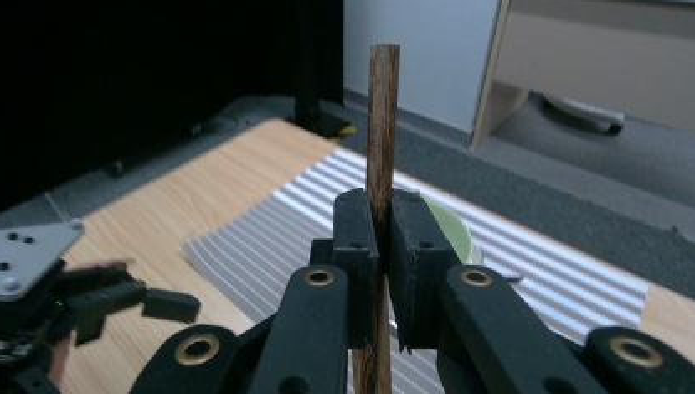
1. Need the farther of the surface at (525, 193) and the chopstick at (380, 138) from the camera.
the surface at (525, 193)
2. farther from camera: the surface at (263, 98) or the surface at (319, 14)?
the surface at (263, 98)
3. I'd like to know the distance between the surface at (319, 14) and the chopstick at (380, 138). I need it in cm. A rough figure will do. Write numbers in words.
one hundred fifty-seven centimetres
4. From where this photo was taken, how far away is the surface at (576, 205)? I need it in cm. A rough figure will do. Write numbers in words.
one hundred thirty-four centimetres
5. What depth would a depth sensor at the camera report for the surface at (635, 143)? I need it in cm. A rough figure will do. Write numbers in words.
one hundred sixty-two centimetres
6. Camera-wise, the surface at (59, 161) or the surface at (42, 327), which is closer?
the surface at (42, 327)
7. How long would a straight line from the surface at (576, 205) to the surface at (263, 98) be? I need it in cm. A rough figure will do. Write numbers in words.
one hundred fifty-nine centimetres
